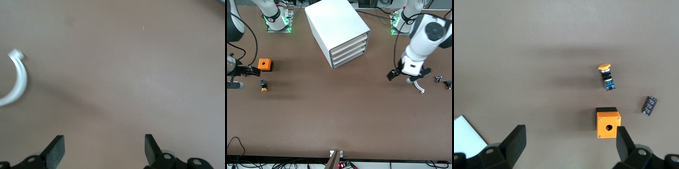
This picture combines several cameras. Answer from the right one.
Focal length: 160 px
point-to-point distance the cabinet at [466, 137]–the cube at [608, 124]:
0.466 m
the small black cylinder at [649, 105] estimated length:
0.066 m
